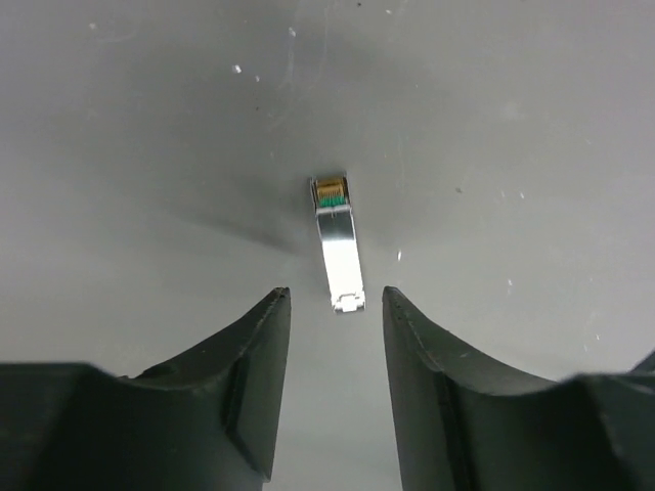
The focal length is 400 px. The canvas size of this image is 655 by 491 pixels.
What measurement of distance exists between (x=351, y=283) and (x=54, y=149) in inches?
4.82

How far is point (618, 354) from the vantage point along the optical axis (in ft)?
0.67

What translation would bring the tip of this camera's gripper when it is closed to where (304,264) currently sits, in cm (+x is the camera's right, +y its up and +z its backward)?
(-1.3, 1.1, -2.0)

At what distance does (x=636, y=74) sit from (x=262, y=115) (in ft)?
0.41

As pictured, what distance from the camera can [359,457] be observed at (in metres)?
0.25

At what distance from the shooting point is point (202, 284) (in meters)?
0.17

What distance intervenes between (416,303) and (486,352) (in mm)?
51

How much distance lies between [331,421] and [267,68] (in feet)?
0.61

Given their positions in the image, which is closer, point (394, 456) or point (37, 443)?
point (37, 443)

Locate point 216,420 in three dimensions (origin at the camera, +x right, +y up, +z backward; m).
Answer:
(-0.019, -0.028, -0.064)

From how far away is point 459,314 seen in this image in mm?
186

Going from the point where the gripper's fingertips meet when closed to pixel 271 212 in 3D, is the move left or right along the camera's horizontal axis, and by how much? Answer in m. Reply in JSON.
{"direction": "left", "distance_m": 0.025}

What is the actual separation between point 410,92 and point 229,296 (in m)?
0.11

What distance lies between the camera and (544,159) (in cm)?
14.7

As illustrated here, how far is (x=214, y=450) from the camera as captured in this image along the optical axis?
0.06 m

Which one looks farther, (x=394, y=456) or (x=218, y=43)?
(x=394, y=456)

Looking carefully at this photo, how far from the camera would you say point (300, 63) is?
0.13 meters

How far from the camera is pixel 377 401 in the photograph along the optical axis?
0.714 ft

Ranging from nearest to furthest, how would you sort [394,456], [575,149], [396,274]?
[575,149] < [396,274] < [394,456]

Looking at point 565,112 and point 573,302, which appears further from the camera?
point 573,302

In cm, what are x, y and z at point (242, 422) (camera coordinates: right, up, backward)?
(-1.8, -3.5, -8.0)

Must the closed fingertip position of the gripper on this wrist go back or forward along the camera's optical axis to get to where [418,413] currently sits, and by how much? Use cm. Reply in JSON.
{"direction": "back", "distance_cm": 6.7}

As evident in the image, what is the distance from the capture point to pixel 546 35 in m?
0.12

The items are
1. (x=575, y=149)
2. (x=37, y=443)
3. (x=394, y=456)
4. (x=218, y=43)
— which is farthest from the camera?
(x=394, y=456)

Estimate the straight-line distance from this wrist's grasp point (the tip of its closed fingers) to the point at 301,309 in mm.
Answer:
38

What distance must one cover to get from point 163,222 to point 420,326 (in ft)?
0.36

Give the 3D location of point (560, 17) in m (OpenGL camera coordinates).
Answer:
(0.071, 0.071, -0.123)
